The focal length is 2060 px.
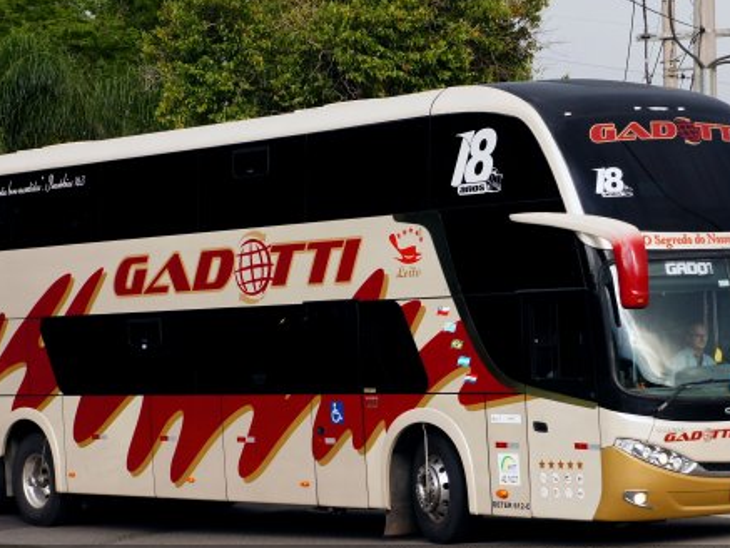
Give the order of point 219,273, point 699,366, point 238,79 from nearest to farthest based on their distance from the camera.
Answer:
point 699,366, point 219,273, point 238,79

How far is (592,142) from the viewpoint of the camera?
1729 centimetres

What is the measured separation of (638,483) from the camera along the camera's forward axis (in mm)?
16605

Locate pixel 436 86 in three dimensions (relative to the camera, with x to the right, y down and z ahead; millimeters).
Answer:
(1504, -3935, 43054)

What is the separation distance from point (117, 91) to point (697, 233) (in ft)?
94.9

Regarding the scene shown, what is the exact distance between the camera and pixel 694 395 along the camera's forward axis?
658 inches

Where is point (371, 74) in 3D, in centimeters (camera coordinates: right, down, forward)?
(14, -414, 4262)

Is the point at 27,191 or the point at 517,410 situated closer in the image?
the point at 517,410

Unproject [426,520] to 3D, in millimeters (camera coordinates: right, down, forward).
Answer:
(549, 2190, 18282)

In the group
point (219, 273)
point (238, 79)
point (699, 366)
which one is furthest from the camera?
point (238, 79)

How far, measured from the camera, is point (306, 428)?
19.4 metres

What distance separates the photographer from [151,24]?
227 feet

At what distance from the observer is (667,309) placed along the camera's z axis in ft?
55.3

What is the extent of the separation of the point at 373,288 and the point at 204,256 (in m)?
2.36

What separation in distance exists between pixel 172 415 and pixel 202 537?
1.30 metres

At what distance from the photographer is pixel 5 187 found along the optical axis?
22.9 metres

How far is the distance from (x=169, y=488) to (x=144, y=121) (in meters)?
24.9

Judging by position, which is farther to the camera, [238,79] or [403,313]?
[238,79]

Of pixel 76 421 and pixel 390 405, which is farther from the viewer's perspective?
pixel 76 421

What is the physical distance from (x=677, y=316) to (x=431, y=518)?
300cm

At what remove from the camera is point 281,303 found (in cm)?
1963

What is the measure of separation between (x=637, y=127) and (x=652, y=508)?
328 cm

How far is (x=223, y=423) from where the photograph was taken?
20350mm
